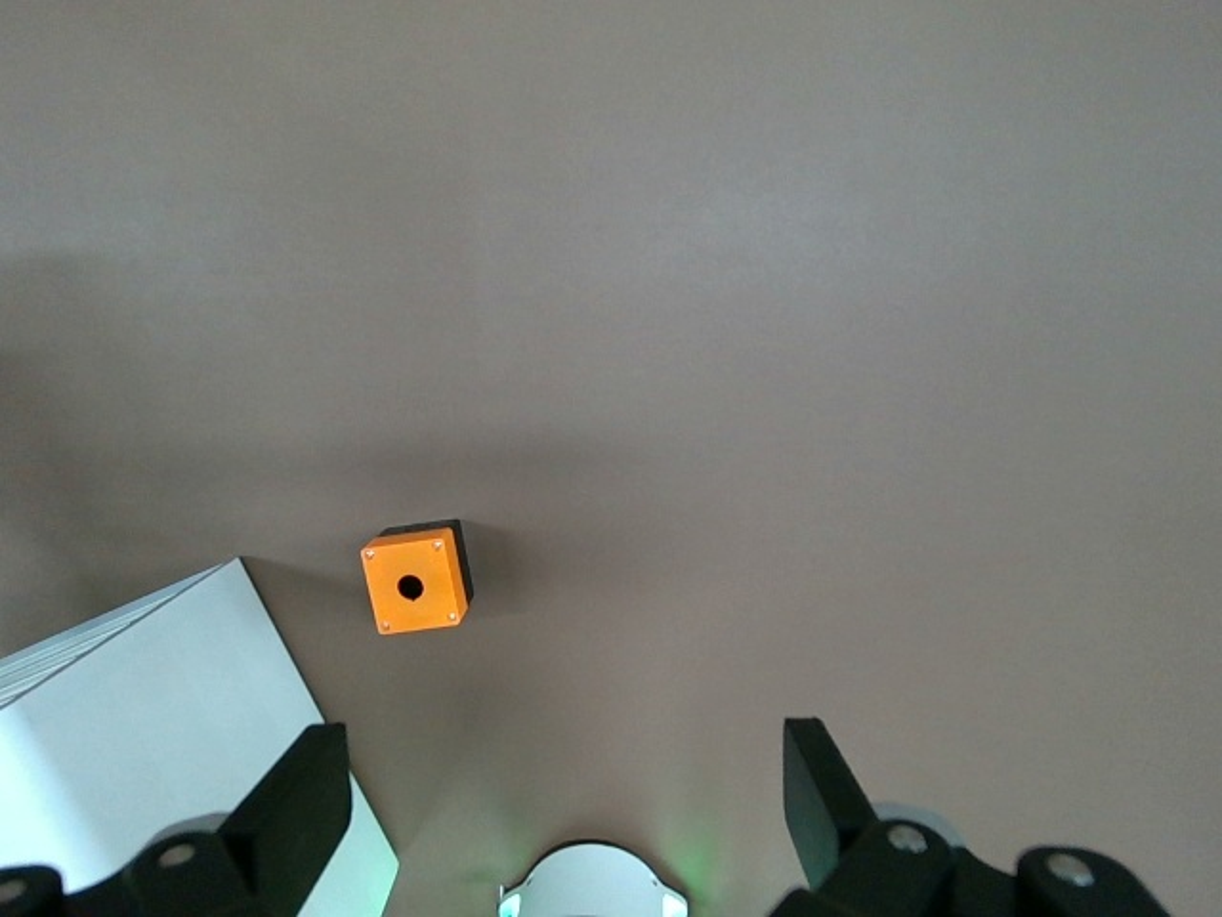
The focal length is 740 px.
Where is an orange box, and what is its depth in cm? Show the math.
Position in the image: (417, 572)
Edges: (368, 586), (467, 569)
Span in the image = √((467 - 368)² + (586 - 569)²) = 100 px
Actual span ≈ 8.3 cm
Depth = focal length · actual span / span in the image = 740 · 8.3 / 100 = 61.4 cm
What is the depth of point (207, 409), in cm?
65.5
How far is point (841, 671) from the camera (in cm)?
68.9
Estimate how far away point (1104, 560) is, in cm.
66.1
